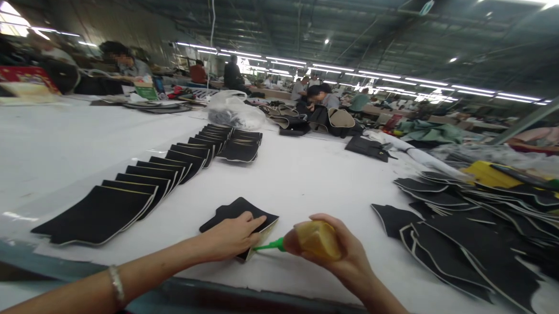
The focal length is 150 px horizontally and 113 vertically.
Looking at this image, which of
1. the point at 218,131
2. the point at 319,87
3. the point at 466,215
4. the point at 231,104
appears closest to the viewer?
the point at 466,215

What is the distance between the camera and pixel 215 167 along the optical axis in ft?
1.59

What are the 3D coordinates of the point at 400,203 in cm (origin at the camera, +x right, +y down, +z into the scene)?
(37.2, 19.5, 46.9)

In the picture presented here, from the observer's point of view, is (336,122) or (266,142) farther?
(336,122)

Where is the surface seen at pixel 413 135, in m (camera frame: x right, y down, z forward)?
(0.952, -0.197, 1.119)

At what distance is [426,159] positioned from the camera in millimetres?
855

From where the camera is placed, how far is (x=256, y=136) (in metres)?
0.70

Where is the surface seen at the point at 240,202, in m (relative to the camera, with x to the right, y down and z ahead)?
(-0.095, 0.144, 0.344)

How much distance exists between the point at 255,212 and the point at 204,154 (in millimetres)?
302

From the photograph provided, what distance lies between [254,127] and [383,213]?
0.78 m

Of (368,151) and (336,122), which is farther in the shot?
(336,122)

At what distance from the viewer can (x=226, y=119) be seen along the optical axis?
0.85 meters

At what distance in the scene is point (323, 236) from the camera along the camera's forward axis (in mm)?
192

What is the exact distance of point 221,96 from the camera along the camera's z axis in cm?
79.6

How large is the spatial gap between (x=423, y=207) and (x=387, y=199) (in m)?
0.09

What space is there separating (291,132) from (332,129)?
32.0cm

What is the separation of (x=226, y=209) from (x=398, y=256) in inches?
15.05

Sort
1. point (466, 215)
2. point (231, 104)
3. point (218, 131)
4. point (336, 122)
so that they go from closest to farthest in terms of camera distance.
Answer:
1. point (466, 215)
2. point (218, 131)
3. point (231, 104)
4. point (336, 122)

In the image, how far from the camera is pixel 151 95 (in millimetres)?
1191

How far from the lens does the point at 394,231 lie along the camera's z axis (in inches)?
14.28

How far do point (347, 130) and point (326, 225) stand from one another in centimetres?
94.9

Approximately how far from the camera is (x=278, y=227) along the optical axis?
316 mm

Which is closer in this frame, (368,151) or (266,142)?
(266,142)
